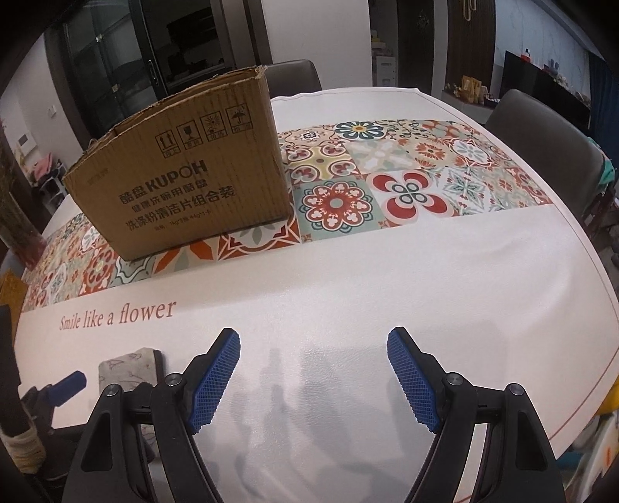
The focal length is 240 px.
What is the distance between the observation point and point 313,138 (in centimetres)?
37.2

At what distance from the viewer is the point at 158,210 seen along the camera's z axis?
0.203 m

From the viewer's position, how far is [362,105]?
1.550 feet

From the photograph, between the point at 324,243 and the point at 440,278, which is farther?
the point at 324,243

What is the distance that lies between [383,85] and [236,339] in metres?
3.923

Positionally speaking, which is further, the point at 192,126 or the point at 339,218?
the point at 339,218

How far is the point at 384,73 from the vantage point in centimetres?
253.1

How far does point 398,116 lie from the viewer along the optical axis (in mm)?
418

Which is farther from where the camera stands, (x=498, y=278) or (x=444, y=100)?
(x=444, y=100)

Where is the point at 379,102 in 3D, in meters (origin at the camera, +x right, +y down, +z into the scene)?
(0.167, -0.412, 0.480)

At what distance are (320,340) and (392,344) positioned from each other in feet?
0.248

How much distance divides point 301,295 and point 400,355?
11.5cm

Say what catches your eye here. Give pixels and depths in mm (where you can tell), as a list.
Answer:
- grey upholstered chair (542,135)
- patterned band (387,178)
- box (181,170): 177 mm
- pouch (129,366): 160 mm

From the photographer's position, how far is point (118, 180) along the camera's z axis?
0.160 meters

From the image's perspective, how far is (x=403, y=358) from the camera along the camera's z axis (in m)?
0.098

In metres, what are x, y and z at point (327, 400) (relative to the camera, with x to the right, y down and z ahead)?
(0.010, 0.096, 0.152)

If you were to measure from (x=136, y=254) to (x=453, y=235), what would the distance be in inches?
14.78

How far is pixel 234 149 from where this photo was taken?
0.175 meters
